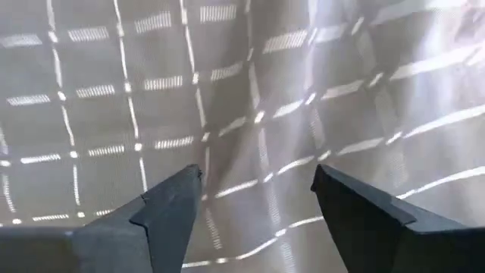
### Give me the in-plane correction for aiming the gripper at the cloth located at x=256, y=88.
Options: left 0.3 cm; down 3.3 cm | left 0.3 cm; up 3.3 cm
left 0.3 cm; up 3.3 cm

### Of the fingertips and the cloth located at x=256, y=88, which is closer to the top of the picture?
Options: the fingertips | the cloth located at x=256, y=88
the cloth located at x=256, y=88

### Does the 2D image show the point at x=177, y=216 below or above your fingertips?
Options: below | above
below

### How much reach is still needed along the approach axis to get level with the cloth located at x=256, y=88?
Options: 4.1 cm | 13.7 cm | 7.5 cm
4.1 cm

